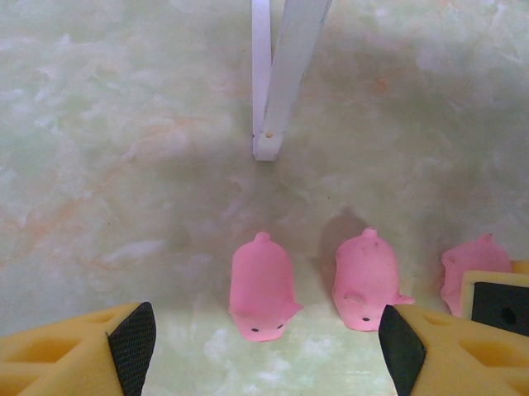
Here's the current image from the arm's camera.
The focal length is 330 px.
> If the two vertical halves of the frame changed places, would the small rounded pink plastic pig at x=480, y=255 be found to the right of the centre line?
no
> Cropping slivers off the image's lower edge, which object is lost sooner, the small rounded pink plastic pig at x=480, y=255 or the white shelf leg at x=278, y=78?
the small rounded pink plastic pig
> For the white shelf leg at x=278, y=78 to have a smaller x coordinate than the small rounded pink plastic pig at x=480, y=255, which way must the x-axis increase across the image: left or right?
right
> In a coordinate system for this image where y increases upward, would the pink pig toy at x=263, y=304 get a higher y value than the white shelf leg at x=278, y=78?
no
